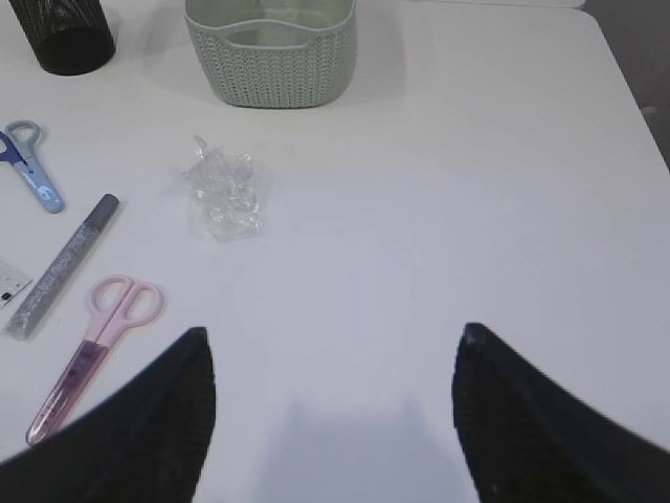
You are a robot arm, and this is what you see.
The estimated depth of the point at (441,109) from the camera is 0.52 m.
The point at (549,169) lies at roughly 0.47 m from the camera.
In camera coordinates, the point at (337,119) has a depth of 0.50 m.
Of the pair the point at (455,438) and the point at (471,455), the one farther out is the point at (455,438).
